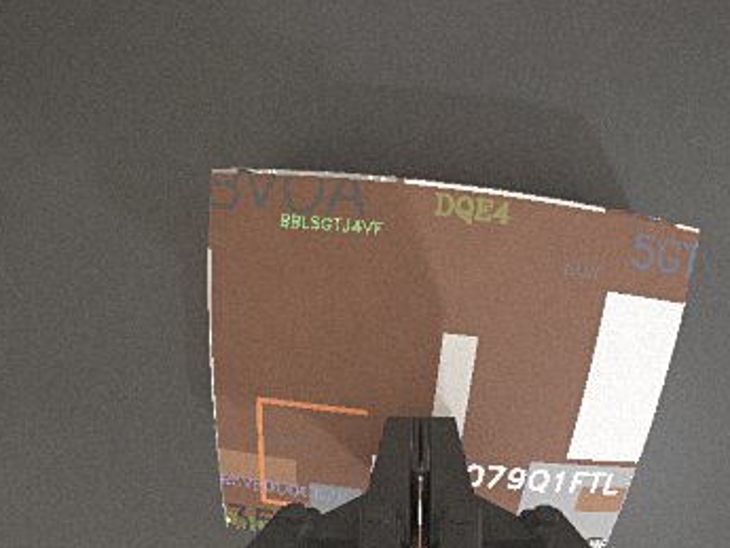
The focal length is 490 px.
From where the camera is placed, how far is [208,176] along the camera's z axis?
15.8 cm

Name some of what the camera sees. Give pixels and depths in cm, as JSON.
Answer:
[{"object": "box", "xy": [434, 337], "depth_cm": 11.4}]

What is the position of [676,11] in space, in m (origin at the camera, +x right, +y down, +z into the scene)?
(0.099, -0.093, 0.127)

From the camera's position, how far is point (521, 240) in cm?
10.7

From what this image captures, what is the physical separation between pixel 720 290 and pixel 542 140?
8.4 centimetres

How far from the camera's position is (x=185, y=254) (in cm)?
16.4

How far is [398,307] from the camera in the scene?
0.114m

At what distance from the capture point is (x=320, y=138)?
151 millimetres

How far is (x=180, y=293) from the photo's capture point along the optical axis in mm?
167

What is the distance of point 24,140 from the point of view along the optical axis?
0.163 m

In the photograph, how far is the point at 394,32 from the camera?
0.466 ft

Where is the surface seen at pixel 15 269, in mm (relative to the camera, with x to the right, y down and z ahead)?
(-148, -8, 175)
